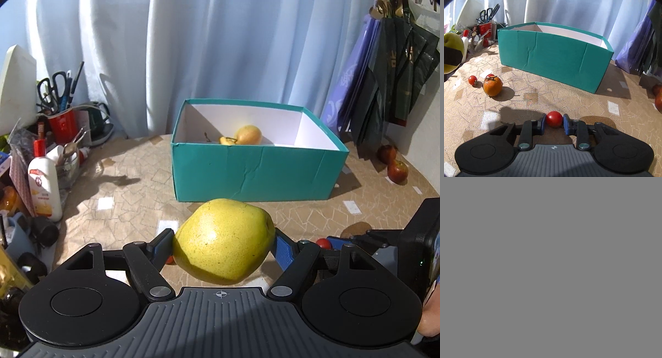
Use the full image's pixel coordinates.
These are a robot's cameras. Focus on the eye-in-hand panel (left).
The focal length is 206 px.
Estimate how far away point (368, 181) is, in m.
0.42
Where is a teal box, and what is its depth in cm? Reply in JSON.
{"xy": [256, 176], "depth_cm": 31.1}
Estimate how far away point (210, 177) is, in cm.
30.7
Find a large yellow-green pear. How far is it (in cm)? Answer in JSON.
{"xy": [224, 242], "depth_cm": 11.0}
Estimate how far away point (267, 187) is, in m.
0.33
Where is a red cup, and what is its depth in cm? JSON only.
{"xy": [62, 125], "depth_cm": 35.2}
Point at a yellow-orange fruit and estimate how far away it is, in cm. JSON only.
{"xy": [249, 135], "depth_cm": 43.4}
